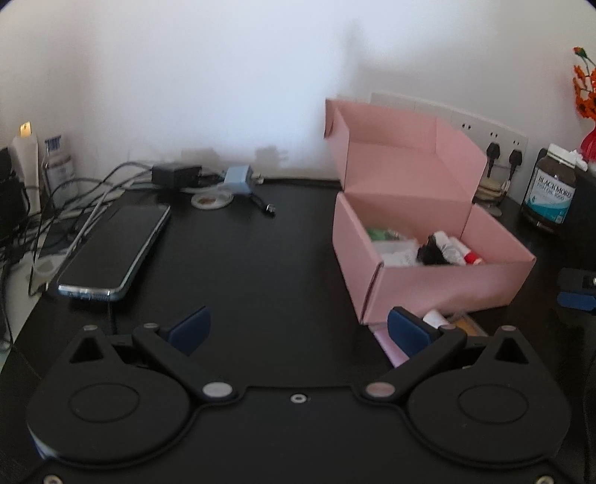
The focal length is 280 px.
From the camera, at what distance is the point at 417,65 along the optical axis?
0.38 metres

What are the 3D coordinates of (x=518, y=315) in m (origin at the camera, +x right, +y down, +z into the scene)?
(0.223, 0.074, 0.209)

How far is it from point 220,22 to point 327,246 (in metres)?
0.38

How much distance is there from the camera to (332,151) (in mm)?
298

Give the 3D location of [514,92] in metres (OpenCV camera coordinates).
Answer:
(0.471, -0.327, 0.400)

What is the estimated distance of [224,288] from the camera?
226 mm

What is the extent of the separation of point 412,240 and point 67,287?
31.9cm

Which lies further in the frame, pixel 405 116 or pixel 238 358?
pixel 405 116

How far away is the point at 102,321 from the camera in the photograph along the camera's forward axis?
0.571 feet

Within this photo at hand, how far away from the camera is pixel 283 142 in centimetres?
44.0

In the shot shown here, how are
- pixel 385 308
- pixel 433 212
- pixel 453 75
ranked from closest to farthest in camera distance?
pixel 385 308, pixel 433 212, pixel 453 75

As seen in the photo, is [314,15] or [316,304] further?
[314,15]

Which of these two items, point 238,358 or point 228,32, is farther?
point 228,32

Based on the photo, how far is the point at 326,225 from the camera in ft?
1.08

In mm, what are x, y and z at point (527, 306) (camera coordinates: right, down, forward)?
(248, 69, 219)

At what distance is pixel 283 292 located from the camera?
22.9 centimetres

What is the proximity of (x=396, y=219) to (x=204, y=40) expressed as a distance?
0.39 meters

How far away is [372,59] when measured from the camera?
0.37 metres

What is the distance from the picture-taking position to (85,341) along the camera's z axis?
68mm

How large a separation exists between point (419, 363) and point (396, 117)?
1.135 ft

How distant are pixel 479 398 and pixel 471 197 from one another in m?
0.30

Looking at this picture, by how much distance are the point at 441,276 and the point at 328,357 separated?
0.324 ft

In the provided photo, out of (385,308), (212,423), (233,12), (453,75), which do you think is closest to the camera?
(212,423)
